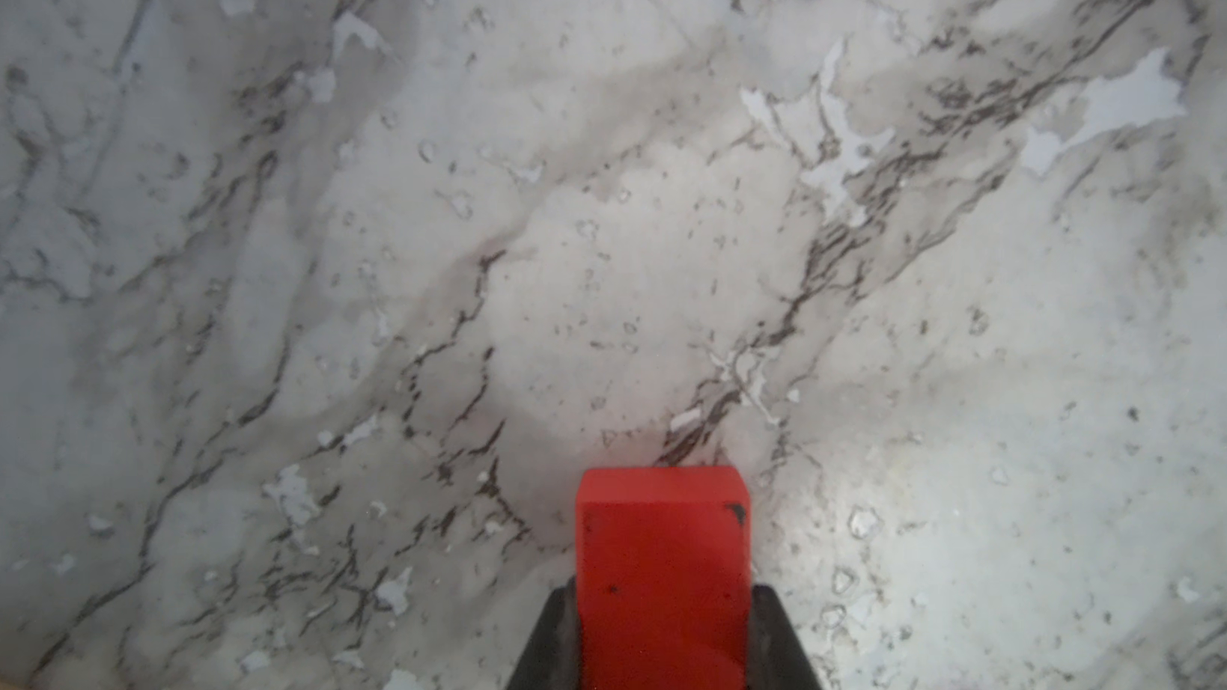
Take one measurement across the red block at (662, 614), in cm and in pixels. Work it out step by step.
Physical span ≈ 2.7 cm
Endpoints: (579, 614), (748, 614)
Span in pixels = 748 - 579 = 169 px
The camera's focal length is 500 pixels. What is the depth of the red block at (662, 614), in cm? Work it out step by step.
Depth = focal length × physical span / span in pixels = 500 × 2.7 / 169 = 8.0 cm
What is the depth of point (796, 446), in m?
0.099
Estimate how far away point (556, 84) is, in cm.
9.1
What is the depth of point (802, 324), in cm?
9.7
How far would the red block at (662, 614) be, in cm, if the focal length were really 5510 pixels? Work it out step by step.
Depth = focal length × physical span / span in pixels = 5510 × 2.7 / 169 = 88.0 cm
